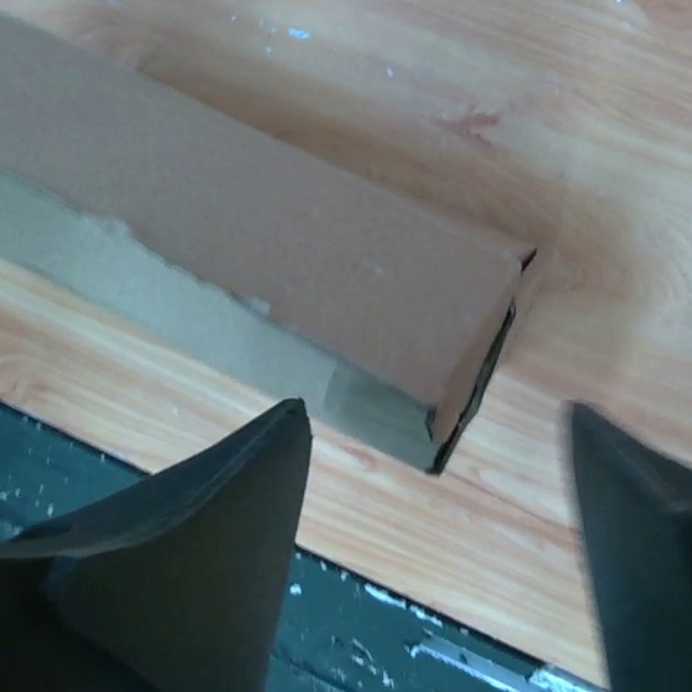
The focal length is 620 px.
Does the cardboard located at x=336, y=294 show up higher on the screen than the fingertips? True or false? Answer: True.
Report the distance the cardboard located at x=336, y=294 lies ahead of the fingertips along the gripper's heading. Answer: About 2.3 cm.
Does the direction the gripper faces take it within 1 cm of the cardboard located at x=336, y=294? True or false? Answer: false
